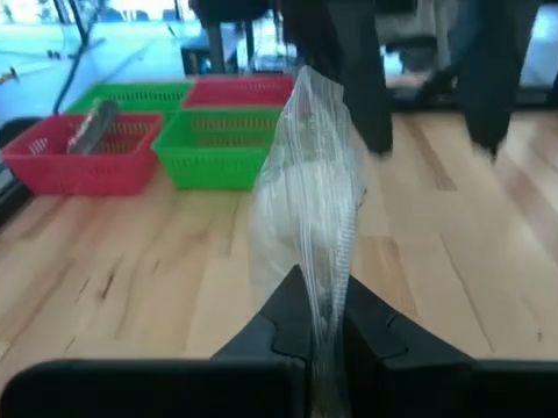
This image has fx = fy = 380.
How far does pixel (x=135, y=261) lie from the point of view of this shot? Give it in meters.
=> about 0.346 m
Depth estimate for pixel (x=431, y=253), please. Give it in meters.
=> about 0.339 m
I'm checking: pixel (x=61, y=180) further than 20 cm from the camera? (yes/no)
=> yes
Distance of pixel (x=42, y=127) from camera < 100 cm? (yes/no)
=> yes
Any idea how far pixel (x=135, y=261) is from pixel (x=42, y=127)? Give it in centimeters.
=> about 25.2 cm
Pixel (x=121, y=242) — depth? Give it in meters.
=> about 0.368 m
